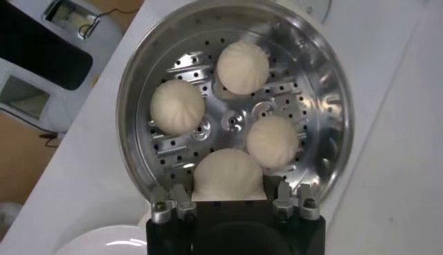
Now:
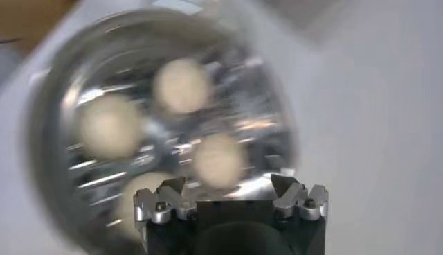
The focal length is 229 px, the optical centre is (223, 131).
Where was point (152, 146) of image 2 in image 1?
[211, 124]
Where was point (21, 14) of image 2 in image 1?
out of view
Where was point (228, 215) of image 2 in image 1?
on the gripper
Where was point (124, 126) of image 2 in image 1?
[187, 110]
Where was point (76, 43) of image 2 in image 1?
[148, 42]
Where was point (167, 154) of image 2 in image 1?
[225, 132]
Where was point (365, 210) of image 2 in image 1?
out of view
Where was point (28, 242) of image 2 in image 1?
[126, 184]
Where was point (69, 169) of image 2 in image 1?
[147, 141]
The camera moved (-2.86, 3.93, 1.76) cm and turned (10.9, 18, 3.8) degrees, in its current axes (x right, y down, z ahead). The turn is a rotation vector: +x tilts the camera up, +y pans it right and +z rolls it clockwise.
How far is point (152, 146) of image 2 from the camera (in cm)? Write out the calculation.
Same point in image 1: (211, 124)
Lens distortion: small
Corrected for the turn = (211, 124) rotated by (-10.9, -18, -3.8) degrees = (135, 173)
Disparity in y = 173 - 146 = 27 px
Pixels from centre = 173 - 131 = 42 px
Depth = (focal length * move down - pixels from centre * move ahead) / disparity = (229 * 3.93 - 42 * 1.76) / 27 = (899.97 - 73.92) / 27 = 826.05 / 27 = 30.6 cm
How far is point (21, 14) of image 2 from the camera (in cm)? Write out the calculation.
Same point in image 1: out of view, so can't triangulate
Estimated depth: about 90.1 cm
